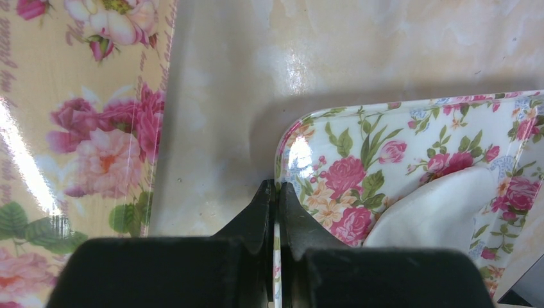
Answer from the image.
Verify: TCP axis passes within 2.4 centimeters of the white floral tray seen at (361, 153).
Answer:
nope
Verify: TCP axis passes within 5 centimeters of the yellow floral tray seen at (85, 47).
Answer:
nope
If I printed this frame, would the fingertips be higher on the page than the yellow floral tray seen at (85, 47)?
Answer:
Nope.
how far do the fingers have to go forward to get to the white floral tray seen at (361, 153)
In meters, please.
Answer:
About 0.022 meters along the axis.
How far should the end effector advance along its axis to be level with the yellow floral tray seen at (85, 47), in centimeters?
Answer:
1.2 centimeters from the fingertips.
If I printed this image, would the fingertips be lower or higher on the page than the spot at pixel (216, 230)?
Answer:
The fingertips are higher in the image.
